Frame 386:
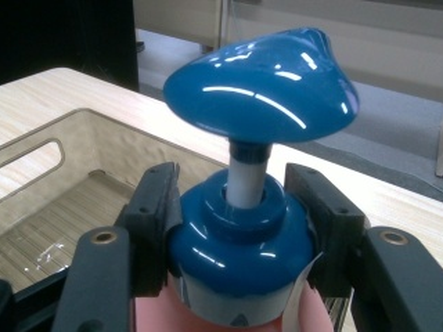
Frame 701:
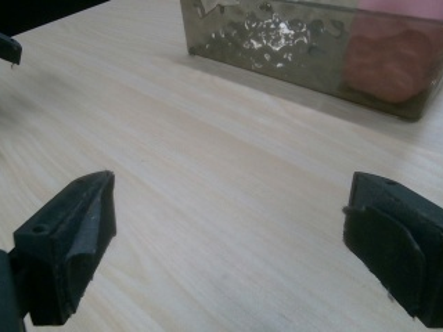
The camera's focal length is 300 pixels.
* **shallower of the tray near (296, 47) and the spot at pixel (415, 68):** the spot at pixel (415, 68)
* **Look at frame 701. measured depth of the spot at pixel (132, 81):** 13.1in
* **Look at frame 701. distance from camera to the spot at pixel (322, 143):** 9.5in
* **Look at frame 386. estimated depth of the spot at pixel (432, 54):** 49.0in
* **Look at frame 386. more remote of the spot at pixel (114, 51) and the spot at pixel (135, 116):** the spot at pixel (114, 51)
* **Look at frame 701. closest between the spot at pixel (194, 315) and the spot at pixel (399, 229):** the spot at pixel (399, 229)
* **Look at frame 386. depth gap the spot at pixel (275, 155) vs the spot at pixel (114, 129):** 3.9in
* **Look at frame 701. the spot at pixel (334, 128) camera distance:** 10.0in
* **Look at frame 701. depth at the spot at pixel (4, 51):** 11.2in
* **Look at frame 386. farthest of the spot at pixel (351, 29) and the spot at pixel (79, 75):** the spot at pixel (351, 29)
